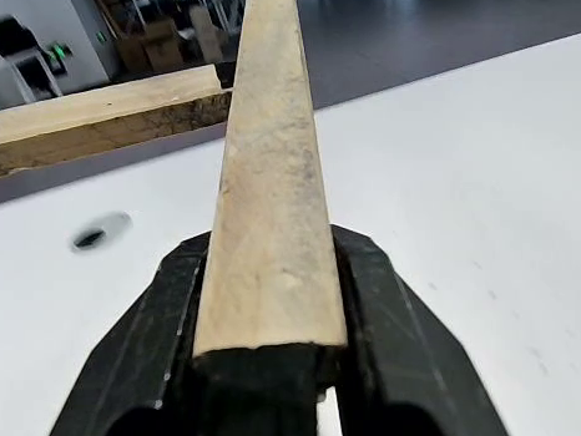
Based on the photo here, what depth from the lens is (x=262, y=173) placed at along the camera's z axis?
0.269ft

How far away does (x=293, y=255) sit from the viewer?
0.067 m

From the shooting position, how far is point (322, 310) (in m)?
0.061

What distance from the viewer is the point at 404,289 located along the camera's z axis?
6.5 cm

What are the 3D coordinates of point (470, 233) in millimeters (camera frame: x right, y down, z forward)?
(117, 10, 252)

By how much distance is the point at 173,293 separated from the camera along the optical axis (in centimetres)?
6.5

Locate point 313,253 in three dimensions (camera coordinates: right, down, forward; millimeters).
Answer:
(4, 6, 68)

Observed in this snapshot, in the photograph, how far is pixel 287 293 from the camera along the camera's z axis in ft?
0.206

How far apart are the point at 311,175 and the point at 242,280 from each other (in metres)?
0.029

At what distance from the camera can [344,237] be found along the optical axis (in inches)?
3.00

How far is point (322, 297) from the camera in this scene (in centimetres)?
6.3

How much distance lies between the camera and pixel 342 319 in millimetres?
62

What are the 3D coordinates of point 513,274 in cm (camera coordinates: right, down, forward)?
(12.7, 3.2, 22.2)
